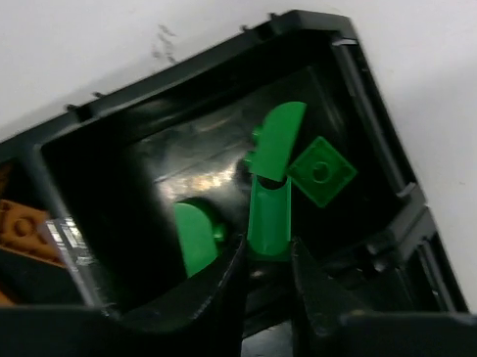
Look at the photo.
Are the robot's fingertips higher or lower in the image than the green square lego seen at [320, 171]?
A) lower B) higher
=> A)
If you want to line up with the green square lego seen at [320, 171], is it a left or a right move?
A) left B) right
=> B)
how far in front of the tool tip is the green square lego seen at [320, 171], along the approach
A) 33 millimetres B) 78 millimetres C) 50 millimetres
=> B)
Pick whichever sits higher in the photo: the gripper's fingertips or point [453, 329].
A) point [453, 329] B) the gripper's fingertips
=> B)
